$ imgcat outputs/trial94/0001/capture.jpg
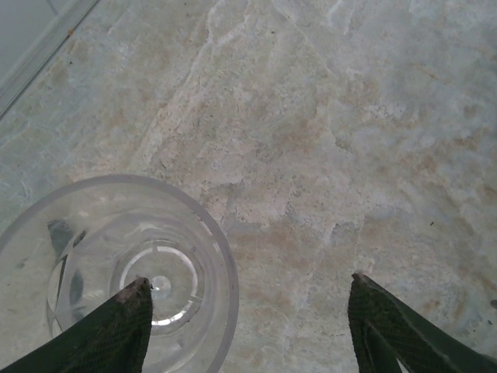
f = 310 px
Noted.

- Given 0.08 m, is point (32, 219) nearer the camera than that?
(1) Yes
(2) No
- (2)
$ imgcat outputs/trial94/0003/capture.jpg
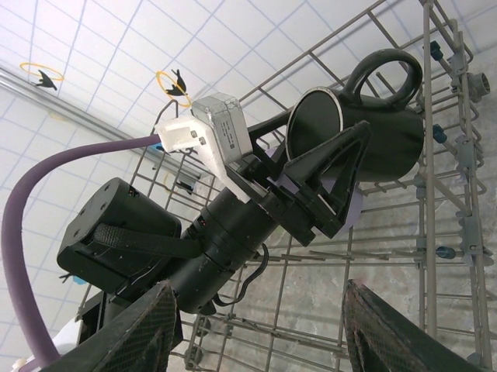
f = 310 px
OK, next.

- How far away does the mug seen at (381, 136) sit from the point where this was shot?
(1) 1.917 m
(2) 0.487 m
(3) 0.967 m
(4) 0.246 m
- (4)
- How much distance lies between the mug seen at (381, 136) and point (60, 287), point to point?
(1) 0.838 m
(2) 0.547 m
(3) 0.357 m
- (1)
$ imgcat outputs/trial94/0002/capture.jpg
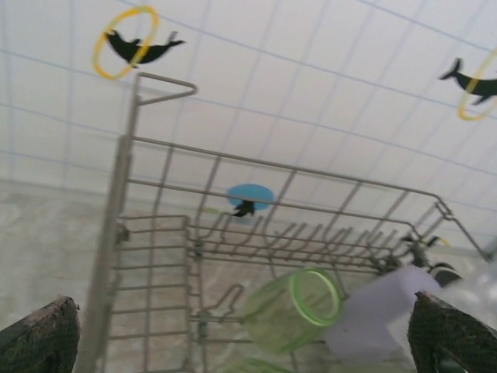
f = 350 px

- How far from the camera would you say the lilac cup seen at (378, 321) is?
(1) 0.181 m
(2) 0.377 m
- (2)
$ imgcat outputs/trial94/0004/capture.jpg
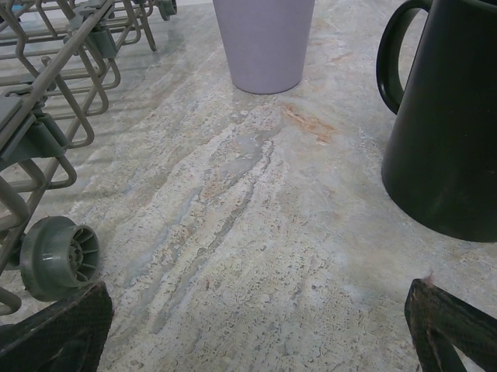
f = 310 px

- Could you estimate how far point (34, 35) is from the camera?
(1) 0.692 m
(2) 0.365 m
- (2)
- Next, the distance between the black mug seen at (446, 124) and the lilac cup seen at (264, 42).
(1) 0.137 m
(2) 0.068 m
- (1)
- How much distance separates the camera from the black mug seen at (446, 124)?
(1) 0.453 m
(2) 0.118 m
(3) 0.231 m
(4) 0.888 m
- (2)
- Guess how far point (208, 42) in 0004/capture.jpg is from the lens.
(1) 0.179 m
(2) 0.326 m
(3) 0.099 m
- (2)
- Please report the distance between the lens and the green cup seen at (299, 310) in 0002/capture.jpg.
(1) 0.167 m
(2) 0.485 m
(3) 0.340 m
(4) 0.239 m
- (3)
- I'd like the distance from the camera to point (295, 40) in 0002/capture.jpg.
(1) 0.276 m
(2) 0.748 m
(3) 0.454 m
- (3)
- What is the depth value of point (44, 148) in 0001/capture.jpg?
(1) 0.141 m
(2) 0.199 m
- (2)
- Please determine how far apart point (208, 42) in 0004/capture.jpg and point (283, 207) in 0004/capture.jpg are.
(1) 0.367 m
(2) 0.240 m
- (2)
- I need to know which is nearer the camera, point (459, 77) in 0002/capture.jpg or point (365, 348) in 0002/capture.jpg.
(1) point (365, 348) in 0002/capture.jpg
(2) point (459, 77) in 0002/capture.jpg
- (1)
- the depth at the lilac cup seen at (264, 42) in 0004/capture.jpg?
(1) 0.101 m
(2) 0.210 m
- (2)
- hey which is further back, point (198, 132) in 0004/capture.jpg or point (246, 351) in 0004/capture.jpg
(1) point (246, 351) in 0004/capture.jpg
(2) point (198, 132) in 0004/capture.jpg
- (2)
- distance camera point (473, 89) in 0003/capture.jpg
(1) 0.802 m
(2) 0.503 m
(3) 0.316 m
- (3)
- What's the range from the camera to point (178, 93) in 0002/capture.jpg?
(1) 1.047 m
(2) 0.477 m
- (2)
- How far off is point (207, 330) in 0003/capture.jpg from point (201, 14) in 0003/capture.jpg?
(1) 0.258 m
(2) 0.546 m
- (2)
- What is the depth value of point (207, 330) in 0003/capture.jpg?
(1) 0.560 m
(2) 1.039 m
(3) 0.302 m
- (1)
